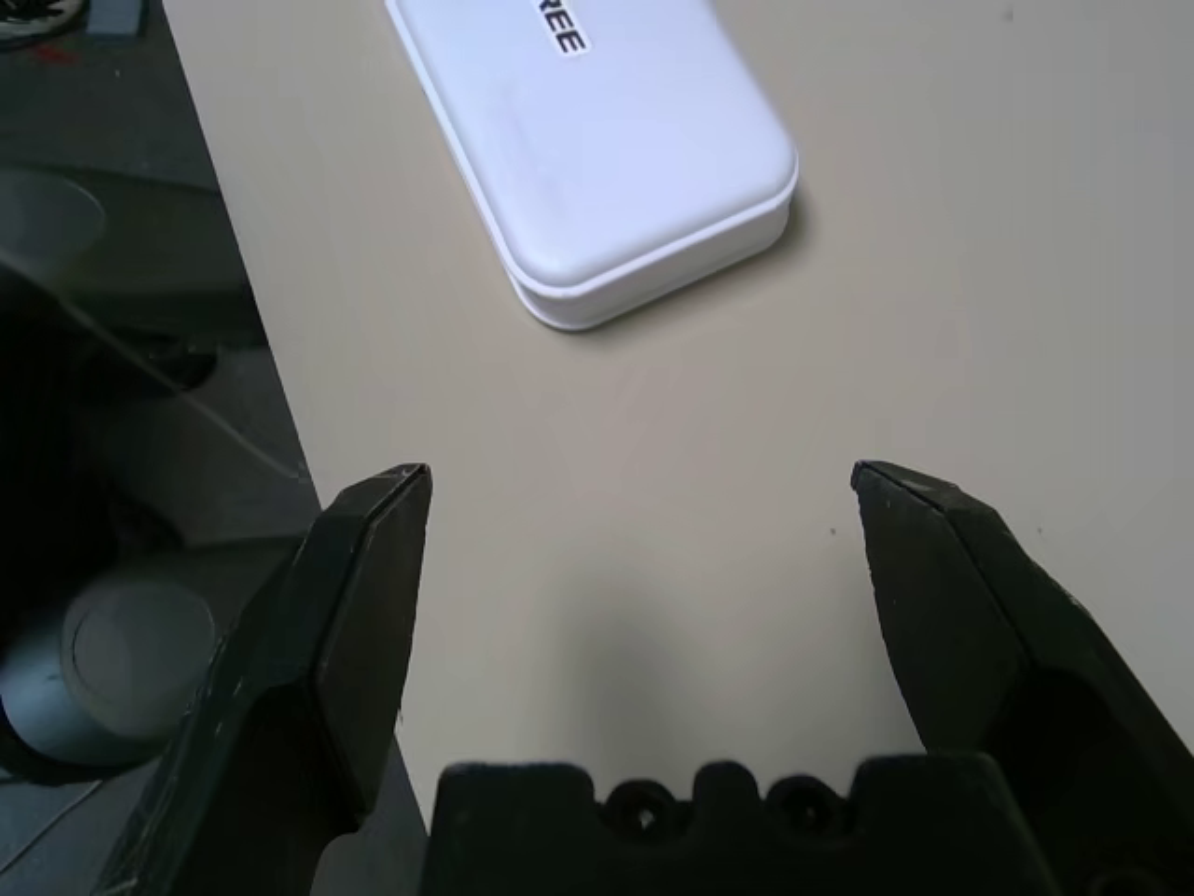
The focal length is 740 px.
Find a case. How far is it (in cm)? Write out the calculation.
Position in the image: (597, 131)
Endpoints: (462, 176), (736, 52)
Apparent span = sqrt((736 - 462)^2 + (176 - 52)^2) = 301 px
True span ≈ 8.7 cm
Depth = focal length * true span / apparent span = 740 * 8.7 / 301 = 21.4 cm
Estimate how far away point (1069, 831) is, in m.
0.07
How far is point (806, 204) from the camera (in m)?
0.22
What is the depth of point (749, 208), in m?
0.20
